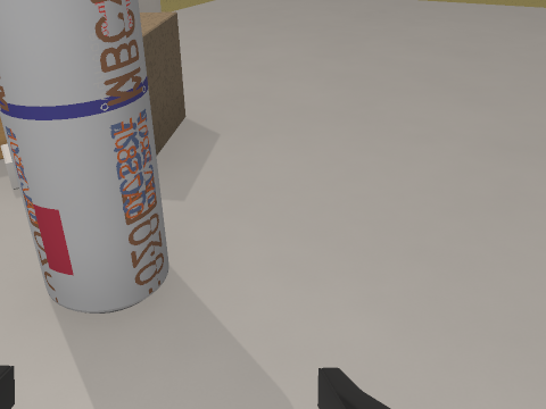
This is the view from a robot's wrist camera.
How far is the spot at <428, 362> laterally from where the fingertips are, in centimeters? right: 8.7
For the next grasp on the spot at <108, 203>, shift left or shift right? left
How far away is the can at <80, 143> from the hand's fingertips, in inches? 3.2
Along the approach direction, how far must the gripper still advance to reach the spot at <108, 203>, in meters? 0.035
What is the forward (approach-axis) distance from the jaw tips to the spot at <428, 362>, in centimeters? 2.7
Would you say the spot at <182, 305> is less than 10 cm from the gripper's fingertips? Yep
